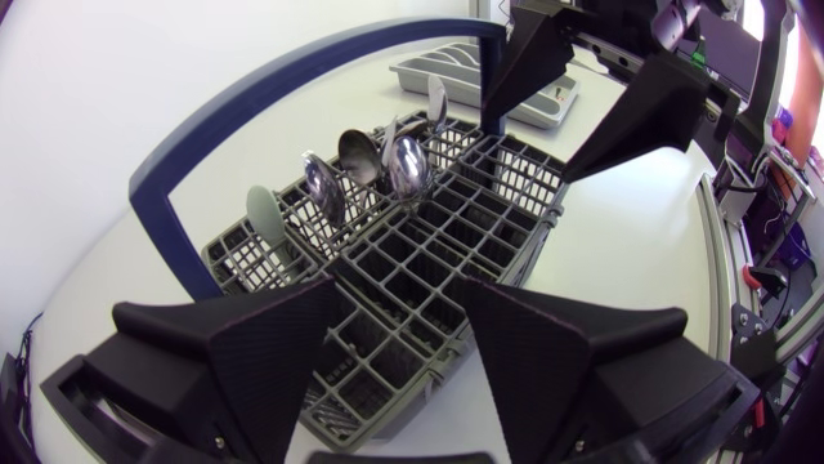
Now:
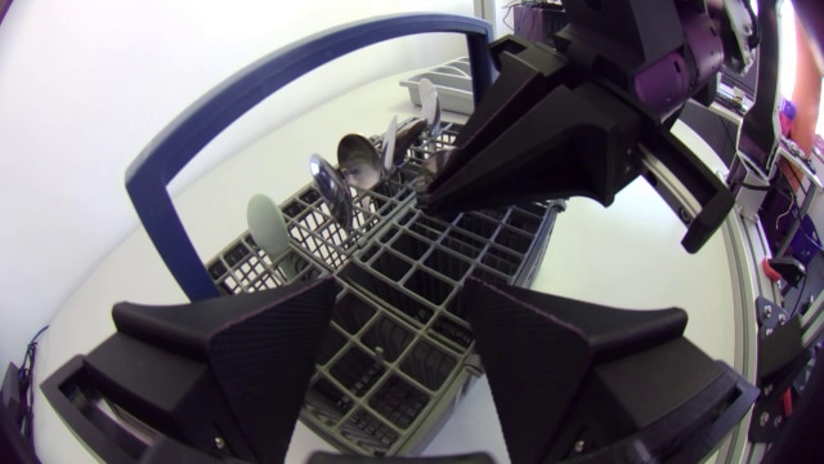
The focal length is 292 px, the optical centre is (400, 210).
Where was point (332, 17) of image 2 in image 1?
[324, 1]
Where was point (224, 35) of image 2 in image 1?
[215, 20]
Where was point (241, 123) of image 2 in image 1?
hidden
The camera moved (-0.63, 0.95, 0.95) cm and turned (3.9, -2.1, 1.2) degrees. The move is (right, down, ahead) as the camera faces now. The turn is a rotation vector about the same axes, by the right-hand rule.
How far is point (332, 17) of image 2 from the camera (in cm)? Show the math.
Match in image 1: (324, 1)
Lens distortion: too large to triangulate
Estimated depth ≈ 64.0 cm
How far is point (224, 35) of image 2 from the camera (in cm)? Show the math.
Match in image 1: (215, 20)
Lens distortion: too large to triangulate
Estimated depth ≈ 45.0 cm
